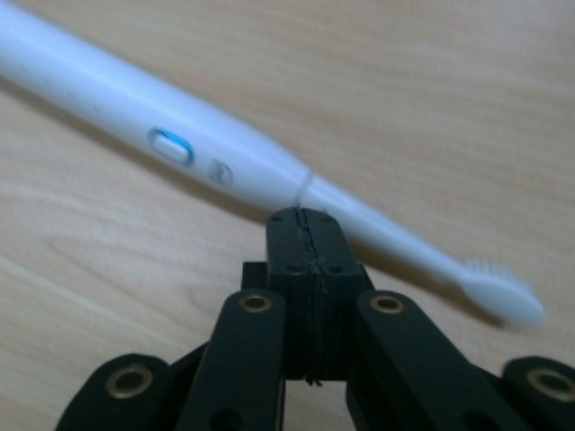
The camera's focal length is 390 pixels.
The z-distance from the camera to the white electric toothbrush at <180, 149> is 12.2 cm.
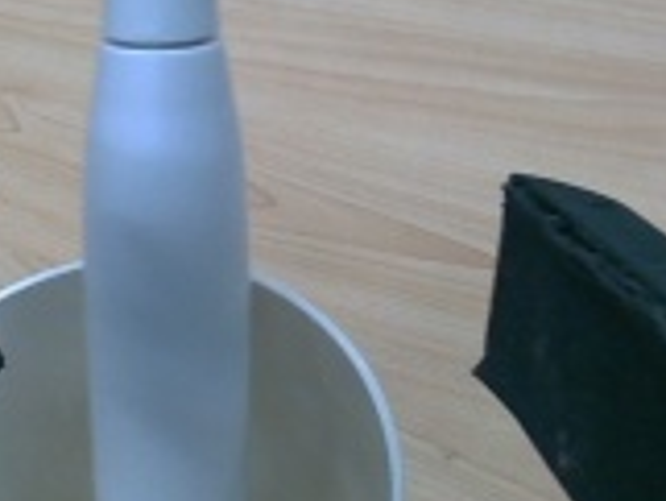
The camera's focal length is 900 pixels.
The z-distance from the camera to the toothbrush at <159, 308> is 11.6 cm.
